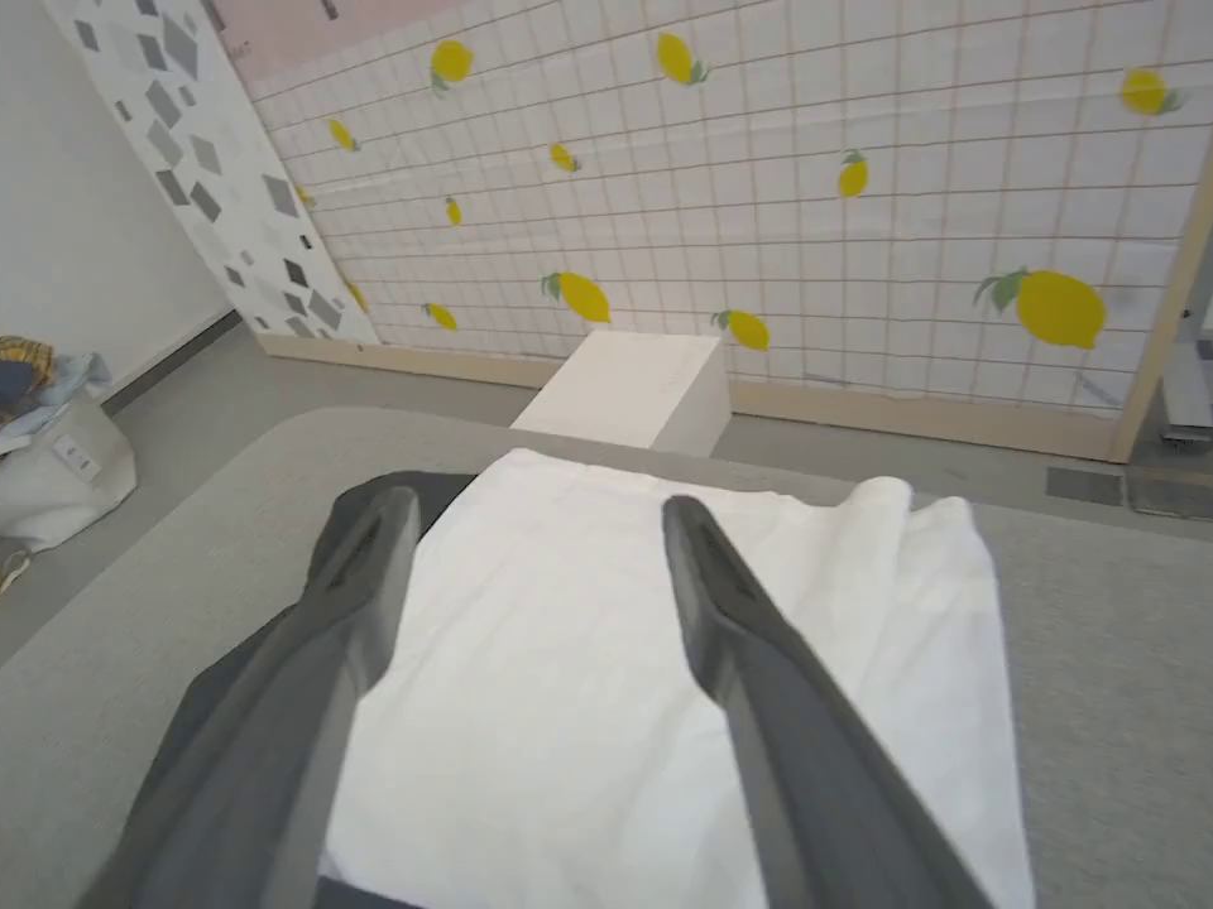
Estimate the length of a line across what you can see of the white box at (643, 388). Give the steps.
Real span ~ 26.5 cm
Endpoints: (553, 377), (728, 399)
Span in the image = sqrt((728 - 553)**2 + (399 - 377)**2) = 176 px
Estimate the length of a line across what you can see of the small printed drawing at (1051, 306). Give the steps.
Real span ~ 12.4 cm
Endpoints: (990, 275), (1099, 330)
Span in the image = sqrt((1099 - 990)**2 + (330 - 275)**2) = 122 px
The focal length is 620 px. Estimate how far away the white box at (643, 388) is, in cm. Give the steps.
Depth = focal length * real span / span in the image = 620 * 26.5 / 176 = 93.4 cm
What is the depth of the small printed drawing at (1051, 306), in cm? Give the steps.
Depth = focal length * real span / span in the image = 620 * 12.4 / 122 = 63.0 cm
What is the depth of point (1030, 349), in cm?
68.2
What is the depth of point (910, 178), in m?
0.644
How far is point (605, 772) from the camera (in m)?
0.268
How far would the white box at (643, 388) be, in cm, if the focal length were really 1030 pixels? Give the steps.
Depth = focal length * real span / span in the image = 1030 * 26.5 / 176 = 155.1 cm
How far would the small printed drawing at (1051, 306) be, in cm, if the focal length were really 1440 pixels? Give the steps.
Depth = focal length * real span / span in the image = 1440 * 12.4 / 122 = 146.4 cm
